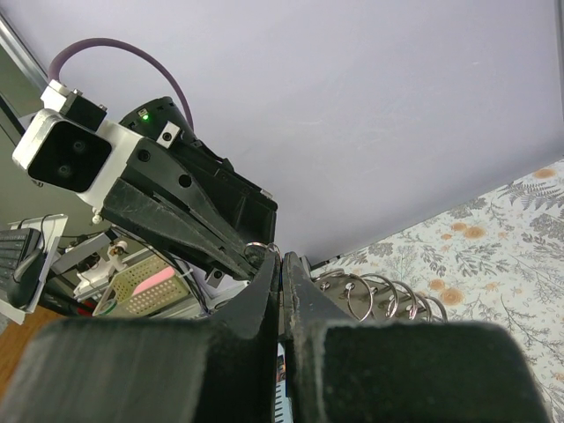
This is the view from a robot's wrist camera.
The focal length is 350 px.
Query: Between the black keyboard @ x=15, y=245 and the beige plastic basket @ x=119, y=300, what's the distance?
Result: ~48 cm
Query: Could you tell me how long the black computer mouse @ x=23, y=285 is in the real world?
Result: ~10 cm
